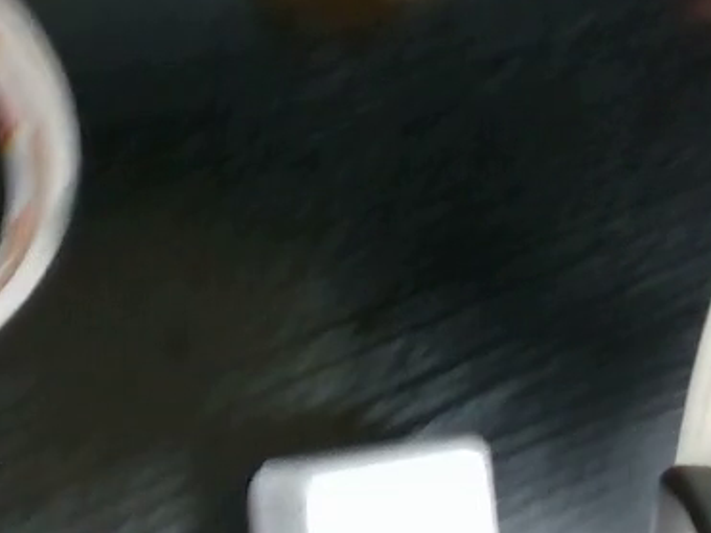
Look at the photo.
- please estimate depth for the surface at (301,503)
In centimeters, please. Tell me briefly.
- Roughly 27.3 centimetres from the viewpoint.
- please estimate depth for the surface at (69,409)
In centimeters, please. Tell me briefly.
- Roughly 27.8 centimetres from the viewpoint.
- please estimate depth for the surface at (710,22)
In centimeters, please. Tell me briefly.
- Roughly 42.1 centimetres from the viewpoint.
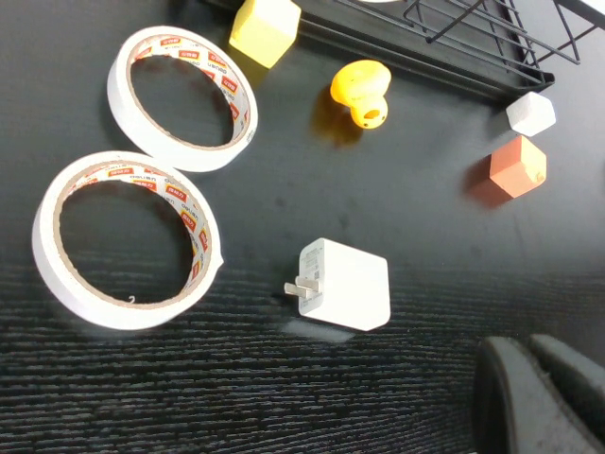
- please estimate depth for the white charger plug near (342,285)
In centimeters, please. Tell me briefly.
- Roughly 35.4 centimetres from the viewpoint.
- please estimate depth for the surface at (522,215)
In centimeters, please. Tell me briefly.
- Roughly 57.3 centimetres from the viewpoint.
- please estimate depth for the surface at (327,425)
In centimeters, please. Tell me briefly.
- Roughly 34.5 centimetres from the viewpoint.
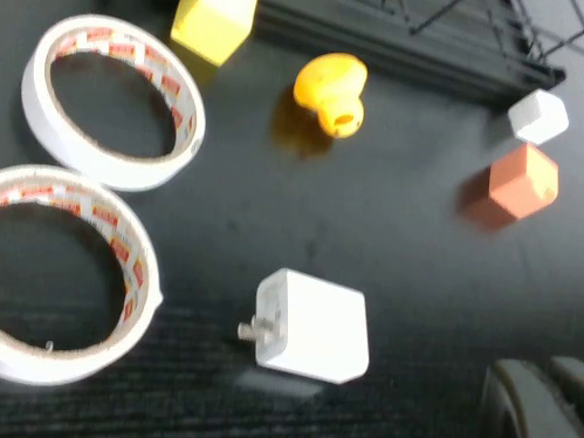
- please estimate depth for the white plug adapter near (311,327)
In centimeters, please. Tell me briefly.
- Roughly 35.6 centimetres from the viewpoint.
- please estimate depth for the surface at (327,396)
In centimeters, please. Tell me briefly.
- Roughly 38.4 centimetres from the viewpoint.
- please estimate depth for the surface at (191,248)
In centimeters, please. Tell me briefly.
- Roughly 37.2 centimetres from the viewpoint.
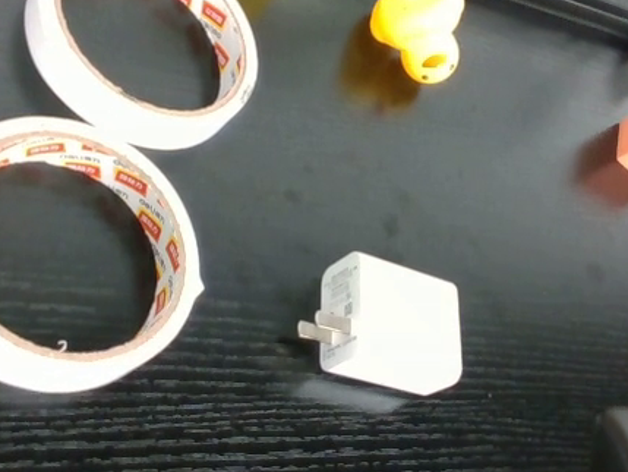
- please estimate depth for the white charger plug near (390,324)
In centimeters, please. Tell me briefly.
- Roughly 35.3 centimetres from the viewpoint.
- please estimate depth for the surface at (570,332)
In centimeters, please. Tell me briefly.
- Roughly 46.8 centimetres from the viewpoint.
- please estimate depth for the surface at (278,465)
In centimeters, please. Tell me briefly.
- Roughly 33.5 centimetres from the viewpoint.
